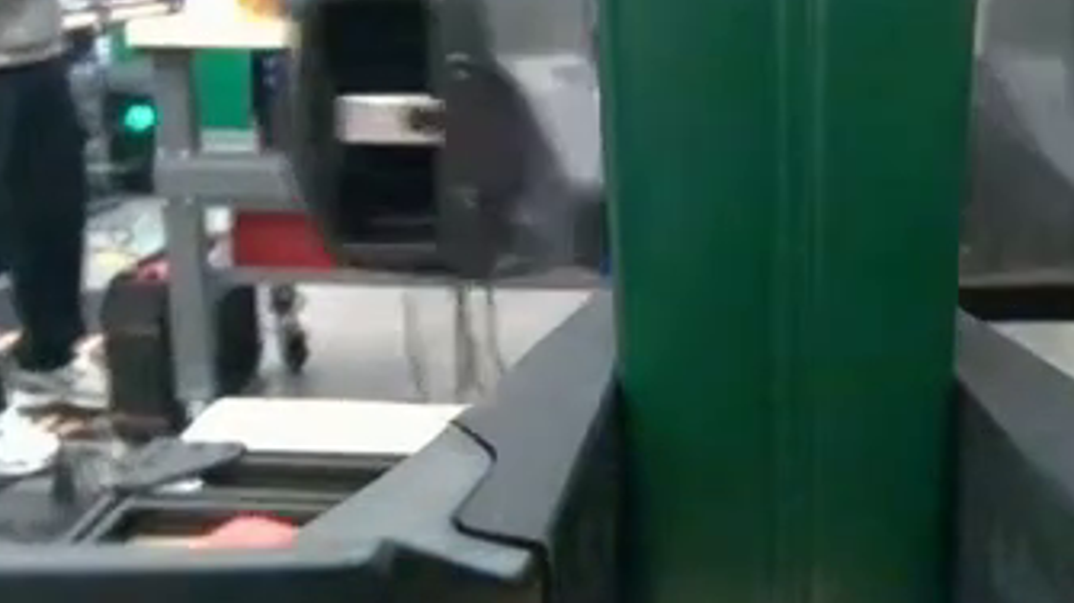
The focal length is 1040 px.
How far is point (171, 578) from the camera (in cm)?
3.5
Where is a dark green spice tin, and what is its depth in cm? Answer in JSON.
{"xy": [783, 165], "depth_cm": 7.9}
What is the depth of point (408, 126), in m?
0.203
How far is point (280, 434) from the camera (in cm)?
74.7
